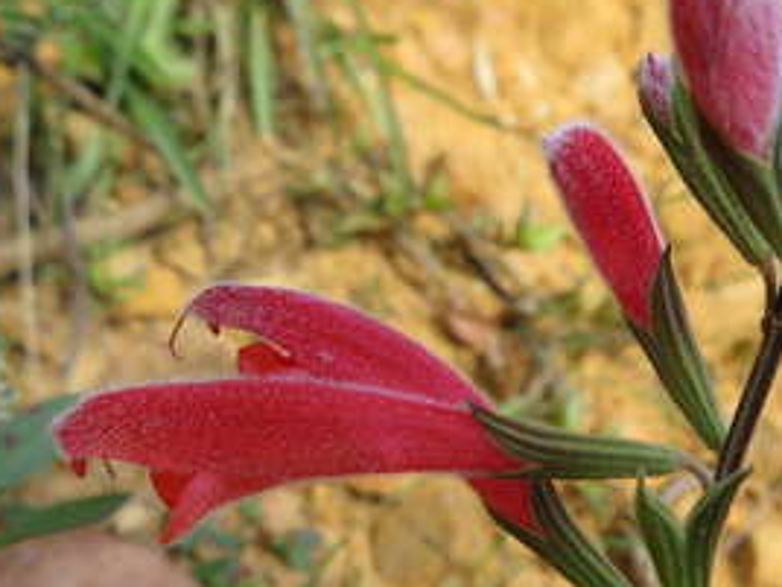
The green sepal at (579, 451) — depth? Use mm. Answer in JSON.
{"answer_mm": 115}
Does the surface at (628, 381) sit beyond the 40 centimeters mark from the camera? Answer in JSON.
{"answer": false}
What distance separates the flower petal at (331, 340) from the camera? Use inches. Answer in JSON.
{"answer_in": 4.8}
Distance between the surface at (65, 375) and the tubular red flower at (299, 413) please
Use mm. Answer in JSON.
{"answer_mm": 144}
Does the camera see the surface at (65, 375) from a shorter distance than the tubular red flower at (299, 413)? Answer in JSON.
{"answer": false}
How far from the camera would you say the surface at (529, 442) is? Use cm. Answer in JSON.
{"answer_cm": 11.4}
